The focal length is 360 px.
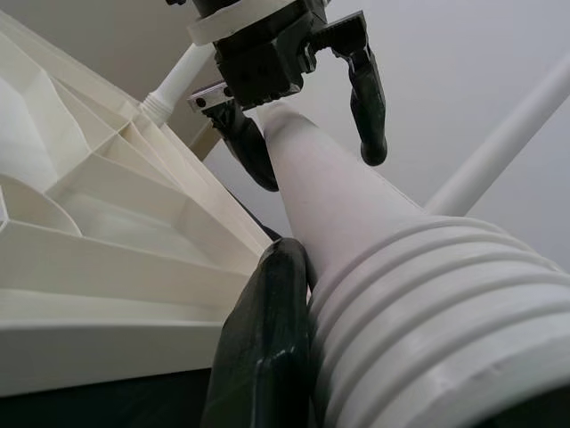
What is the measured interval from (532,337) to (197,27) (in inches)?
6.45

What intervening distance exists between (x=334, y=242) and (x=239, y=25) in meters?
0.117

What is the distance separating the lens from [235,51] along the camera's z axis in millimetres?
169

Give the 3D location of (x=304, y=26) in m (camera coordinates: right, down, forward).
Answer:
(0.010, -0.090, 0.178)

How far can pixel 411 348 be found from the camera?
5.9 centimetres

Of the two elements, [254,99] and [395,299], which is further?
[254,99]

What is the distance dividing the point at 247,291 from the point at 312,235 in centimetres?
2.4

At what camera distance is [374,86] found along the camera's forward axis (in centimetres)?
20.2

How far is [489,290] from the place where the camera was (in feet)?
0.202

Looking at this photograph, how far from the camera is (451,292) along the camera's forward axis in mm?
62

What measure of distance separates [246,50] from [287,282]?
0.132 m

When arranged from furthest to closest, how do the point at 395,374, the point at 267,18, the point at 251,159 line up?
1. the point at 251,159
2. the point at 267,18
3. the point at 395,374

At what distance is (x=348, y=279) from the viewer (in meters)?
0.068

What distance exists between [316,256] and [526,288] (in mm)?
41

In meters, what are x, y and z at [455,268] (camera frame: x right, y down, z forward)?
(0.031, 0.011, 0.066)

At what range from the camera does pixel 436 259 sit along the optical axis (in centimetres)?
6.7

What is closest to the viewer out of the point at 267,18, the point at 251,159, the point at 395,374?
the point at 395,374

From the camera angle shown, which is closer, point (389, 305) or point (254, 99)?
point (389, 305)

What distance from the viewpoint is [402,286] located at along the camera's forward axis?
0.066m

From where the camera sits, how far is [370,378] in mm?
60

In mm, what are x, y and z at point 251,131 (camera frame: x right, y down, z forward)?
(-20, -46, 216)

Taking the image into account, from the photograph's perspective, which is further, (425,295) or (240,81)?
(240,81)
